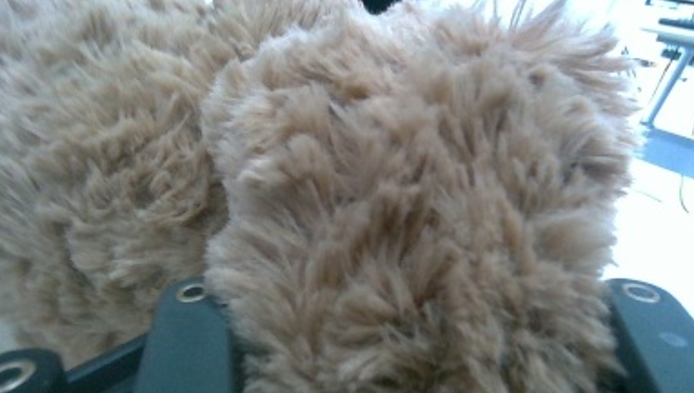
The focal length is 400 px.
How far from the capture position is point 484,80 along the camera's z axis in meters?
0.073

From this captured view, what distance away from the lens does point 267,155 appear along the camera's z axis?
0.077 m

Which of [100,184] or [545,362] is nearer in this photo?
[545,362]

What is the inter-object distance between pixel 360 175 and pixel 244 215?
0.080 feet

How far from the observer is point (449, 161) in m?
0.071

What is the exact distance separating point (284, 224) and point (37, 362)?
4.3 centimetres

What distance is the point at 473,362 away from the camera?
6.4 cm

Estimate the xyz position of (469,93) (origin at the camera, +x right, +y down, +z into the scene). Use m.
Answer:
(0.023, -0.019, 0.073)

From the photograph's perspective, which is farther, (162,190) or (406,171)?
(162,190)

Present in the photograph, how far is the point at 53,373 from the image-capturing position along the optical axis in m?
0.061

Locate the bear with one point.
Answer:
(409,206)

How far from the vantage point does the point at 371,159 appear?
73mm

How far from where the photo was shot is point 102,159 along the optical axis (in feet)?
0.367

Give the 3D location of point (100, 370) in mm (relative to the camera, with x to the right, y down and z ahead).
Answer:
(-42, 30, 68)

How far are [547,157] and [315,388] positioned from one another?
58 millimetres

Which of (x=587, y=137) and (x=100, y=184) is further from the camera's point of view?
(x=100, y=184)

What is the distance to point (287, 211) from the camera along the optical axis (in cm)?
7.6

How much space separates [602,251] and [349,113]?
52 mm
